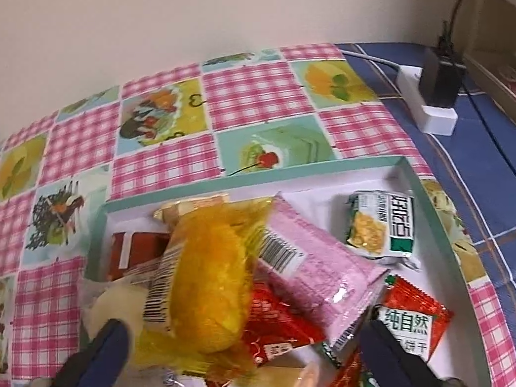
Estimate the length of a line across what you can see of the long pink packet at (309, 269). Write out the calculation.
Actual span ≈ 4.8 cm
Edges: (290, 299), (332, 236)
Span in pixels = √((332 - 290)² + (299 - 236)²) = 76 px
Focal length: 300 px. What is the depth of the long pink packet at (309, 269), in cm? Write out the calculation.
Distance = focal length × actual span / span in pixels = 300 × 4.8 / 76 = 18.9 cm
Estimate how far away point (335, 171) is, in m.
0.262
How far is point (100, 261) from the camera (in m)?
0.252
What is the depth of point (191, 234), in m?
0.156
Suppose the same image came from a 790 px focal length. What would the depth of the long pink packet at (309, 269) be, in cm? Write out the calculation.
Distance = focal length × actual span / span in pixels = 790 × 4.8 / 76 = 49.9 cm
